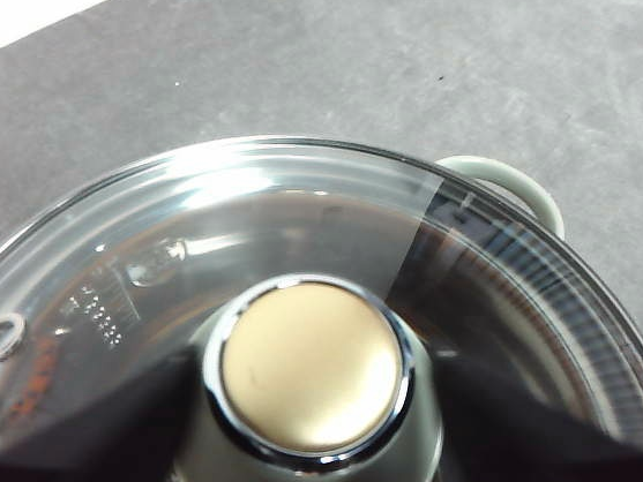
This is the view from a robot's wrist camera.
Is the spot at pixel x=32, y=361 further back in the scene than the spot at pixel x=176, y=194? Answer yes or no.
No

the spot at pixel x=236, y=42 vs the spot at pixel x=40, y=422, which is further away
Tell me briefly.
Probably the spot at pixel x=236, y=42.

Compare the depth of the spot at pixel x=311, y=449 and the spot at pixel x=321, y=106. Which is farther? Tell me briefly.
The spot at pixel x=321, y=106 is farther.

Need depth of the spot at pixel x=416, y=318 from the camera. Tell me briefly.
Looks like 22.7 centimeters.

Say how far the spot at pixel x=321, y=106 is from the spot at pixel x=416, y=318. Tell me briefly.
I get 25.5 centimeters.

